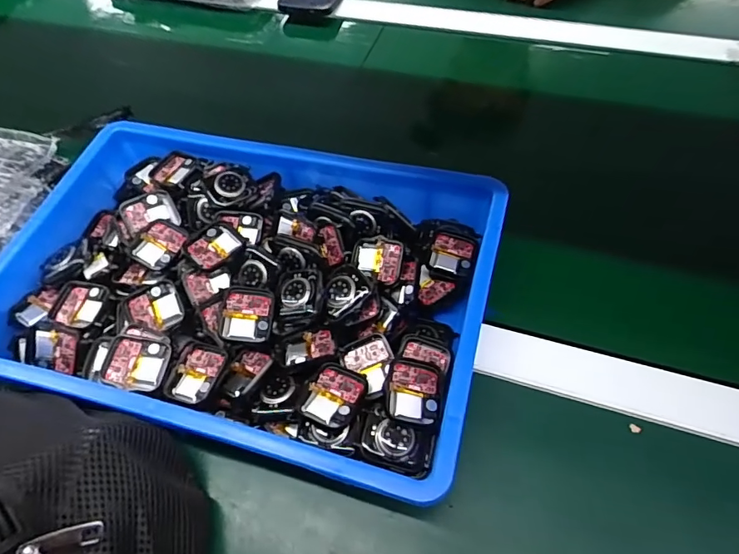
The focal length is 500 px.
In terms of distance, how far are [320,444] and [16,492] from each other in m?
0.160

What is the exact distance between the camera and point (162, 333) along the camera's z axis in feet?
1.212

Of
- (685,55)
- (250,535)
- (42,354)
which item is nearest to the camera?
(250,535)

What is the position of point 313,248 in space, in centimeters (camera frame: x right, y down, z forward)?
(-4.3, -2.2, 38.5)

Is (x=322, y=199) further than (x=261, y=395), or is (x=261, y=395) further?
(x=322, y=199)

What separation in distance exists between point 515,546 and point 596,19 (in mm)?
613

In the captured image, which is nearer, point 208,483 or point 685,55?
point 208,483

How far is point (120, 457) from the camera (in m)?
0.294

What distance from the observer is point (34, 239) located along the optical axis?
41.4cm

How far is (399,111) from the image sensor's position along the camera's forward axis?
1221 mm

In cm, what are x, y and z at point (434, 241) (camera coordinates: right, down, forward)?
(5.2, -2.8, 40.0)

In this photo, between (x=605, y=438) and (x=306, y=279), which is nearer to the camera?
(x=605, y=438)

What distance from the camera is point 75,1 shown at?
1049 mm

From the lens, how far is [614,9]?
0.641 metres

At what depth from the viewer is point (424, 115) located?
117.1 cm

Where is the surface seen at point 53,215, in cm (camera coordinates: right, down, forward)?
(-27.0, -5.3, 42.7)

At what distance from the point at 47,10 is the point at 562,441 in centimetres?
126.8

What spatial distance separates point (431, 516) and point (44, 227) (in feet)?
1.255

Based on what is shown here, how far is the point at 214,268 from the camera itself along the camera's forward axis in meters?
0.384

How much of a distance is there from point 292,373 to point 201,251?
0.127 m

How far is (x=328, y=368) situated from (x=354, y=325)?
4.8 centimetres

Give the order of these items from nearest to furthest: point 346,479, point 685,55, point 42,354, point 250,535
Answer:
point 346,479
point 250,535
point 42,354
point 685,55

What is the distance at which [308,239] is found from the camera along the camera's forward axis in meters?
0.389
